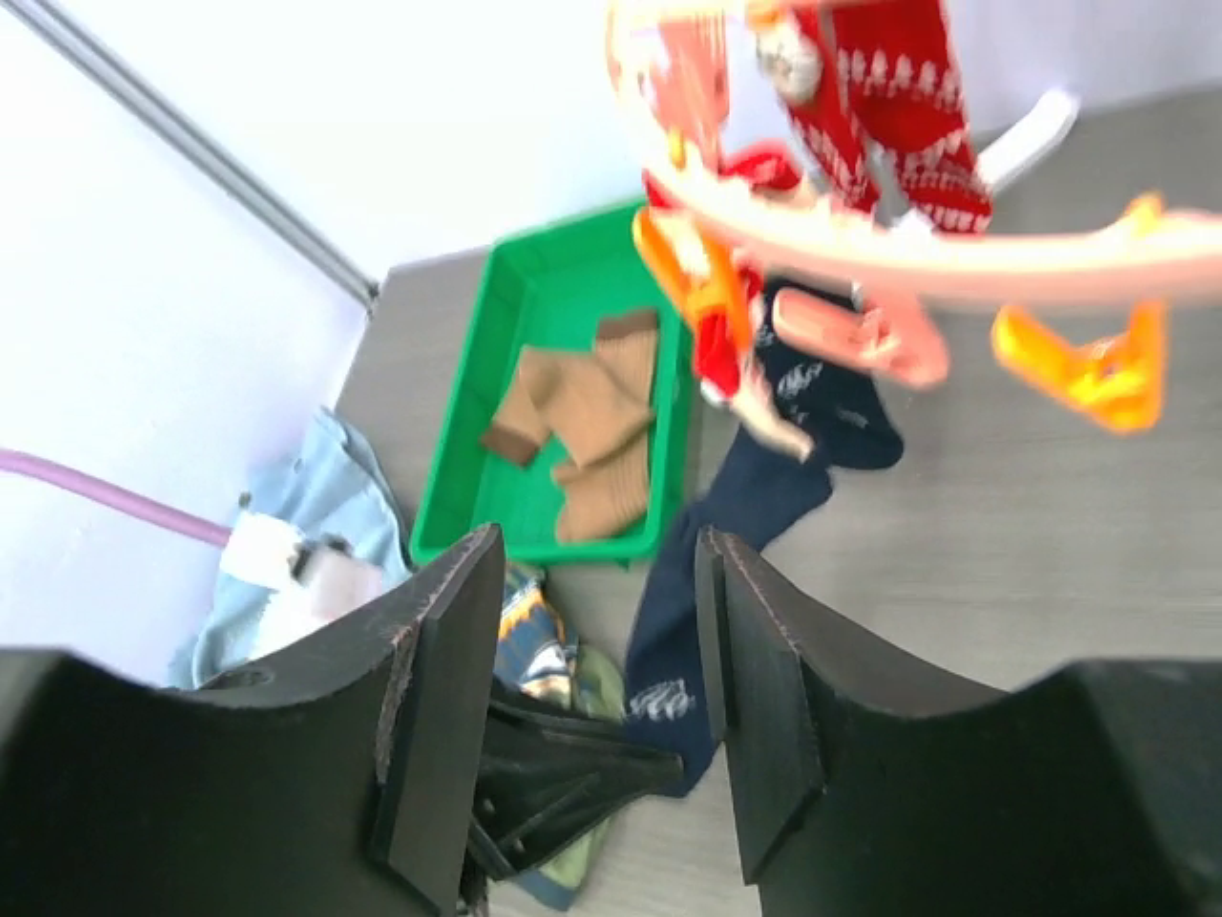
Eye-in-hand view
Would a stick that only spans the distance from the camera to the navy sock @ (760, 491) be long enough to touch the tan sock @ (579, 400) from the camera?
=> no
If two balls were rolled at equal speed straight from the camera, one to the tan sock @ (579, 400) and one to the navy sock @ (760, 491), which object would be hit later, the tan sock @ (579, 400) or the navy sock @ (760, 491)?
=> the tan sock
